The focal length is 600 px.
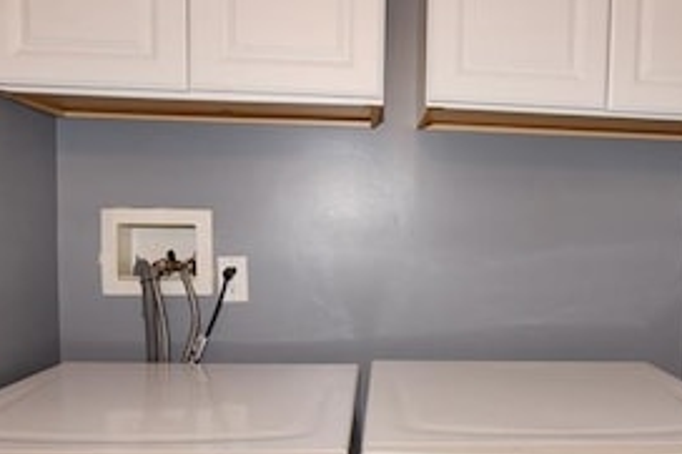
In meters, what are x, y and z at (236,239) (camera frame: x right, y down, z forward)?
(-0.26, 0.05, 1.73)

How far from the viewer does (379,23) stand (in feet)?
4.37

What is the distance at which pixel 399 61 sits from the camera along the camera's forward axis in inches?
66.9

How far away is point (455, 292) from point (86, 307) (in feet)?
3.36

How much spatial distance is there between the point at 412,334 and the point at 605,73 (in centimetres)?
86

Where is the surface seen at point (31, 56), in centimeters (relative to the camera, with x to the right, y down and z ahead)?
(-61, -34, 139)

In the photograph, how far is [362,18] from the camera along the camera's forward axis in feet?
4.38

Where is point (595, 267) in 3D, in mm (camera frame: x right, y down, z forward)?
(770, 123, 1671)

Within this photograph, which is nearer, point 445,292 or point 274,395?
point 274,395

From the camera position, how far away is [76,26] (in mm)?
1383

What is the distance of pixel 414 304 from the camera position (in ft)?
5.58

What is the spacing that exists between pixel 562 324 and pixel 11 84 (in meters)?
1.48

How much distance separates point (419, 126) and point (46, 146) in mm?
979

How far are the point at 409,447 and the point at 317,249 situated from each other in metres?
0.86

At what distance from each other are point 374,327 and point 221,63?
802 mm

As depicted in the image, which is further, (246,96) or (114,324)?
(114,324)

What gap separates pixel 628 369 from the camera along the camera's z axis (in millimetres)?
1429

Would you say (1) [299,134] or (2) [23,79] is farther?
(1) [299,134]

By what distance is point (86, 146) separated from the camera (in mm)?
1766

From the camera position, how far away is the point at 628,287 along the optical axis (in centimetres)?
166

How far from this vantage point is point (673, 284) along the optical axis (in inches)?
65.1
